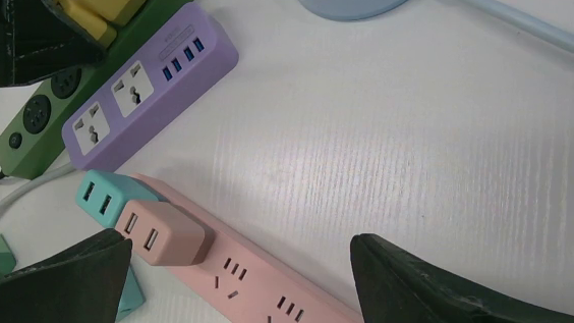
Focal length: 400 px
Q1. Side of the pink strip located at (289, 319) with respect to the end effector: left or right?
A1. Right

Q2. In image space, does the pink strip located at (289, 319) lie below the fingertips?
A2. Yes

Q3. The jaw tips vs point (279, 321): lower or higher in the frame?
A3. Higher

